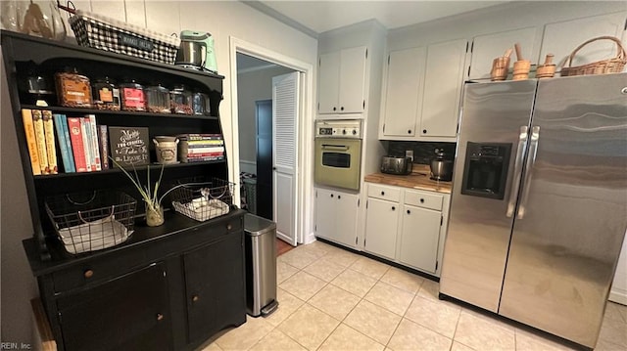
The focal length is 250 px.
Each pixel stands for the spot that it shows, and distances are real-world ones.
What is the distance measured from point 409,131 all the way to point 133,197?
8.29 ft

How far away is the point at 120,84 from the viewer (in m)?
1.36

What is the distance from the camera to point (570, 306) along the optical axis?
5.49 ft

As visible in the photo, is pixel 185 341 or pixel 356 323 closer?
pixel 185 341

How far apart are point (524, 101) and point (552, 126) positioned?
9.0 inches

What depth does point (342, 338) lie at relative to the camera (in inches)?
68.9

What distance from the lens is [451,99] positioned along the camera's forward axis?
2.45 m

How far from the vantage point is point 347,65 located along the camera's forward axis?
107 inches

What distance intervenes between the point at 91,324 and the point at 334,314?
1.51m

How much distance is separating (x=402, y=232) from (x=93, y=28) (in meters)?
2.69

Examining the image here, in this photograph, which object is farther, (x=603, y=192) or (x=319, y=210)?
(x=319, y=210)

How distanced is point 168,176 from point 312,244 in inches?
77.0

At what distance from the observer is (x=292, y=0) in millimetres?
2082

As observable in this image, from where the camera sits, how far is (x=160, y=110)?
146 cm

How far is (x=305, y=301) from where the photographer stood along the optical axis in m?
2.12

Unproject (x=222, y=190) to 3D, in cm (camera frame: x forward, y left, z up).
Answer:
(175, 64, -10)

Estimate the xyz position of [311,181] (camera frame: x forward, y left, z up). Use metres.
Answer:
(3.09, 0.03, -0.07)

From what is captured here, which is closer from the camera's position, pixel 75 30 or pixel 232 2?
pixel 75 30

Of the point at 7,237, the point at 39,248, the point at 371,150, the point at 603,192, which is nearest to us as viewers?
the point at 39,248

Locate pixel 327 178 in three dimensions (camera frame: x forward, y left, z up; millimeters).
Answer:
(2934, -167, -35)

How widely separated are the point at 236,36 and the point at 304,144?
1283 millimetres

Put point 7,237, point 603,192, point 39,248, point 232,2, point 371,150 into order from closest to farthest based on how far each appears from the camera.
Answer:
1. point 39,248
2. point 7,237
3. point 603,192
4. point 232,2
5. point 371,150

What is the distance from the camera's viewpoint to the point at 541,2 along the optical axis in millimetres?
1994
